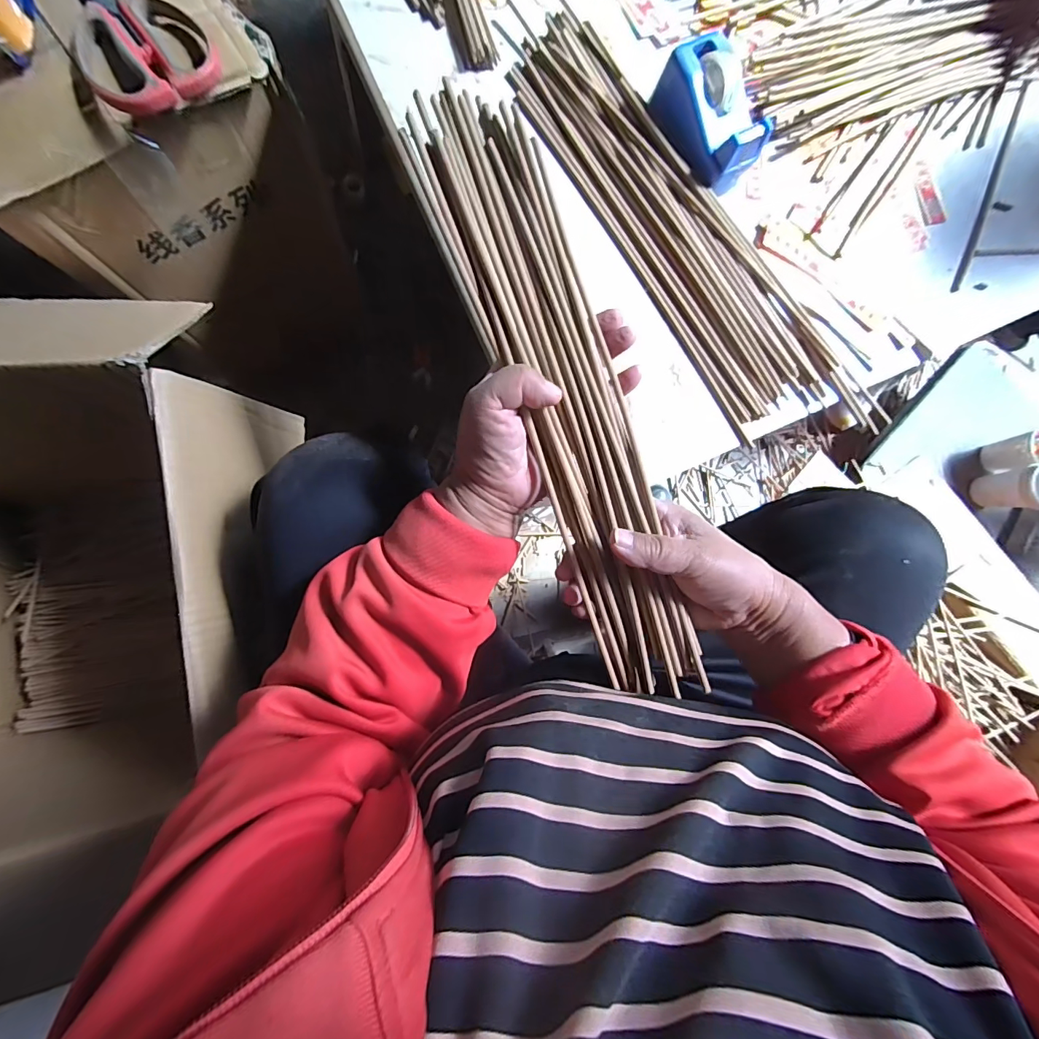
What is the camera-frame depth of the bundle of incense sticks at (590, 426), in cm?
27.5
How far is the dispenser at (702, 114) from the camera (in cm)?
37.6
